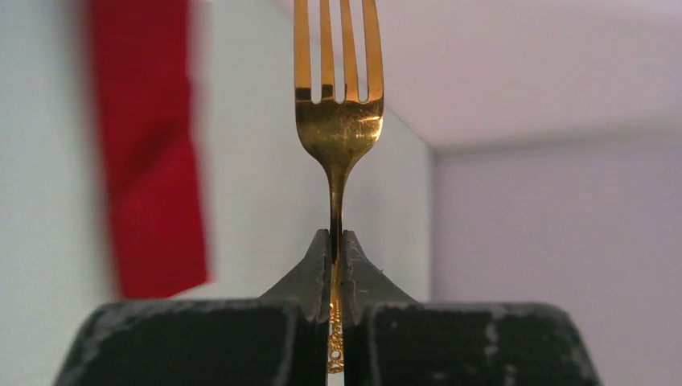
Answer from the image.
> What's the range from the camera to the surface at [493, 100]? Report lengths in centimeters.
68.4 cm
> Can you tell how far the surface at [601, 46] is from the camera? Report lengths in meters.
0.505 m
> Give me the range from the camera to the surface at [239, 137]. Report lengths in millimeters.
382 mm
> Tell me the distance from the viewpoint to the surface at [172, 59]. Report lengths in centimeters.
30.5 cm
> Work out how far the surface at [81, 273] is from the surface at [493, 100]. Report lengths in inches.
27.5 in
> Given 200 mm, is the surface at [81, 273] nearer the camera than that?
No
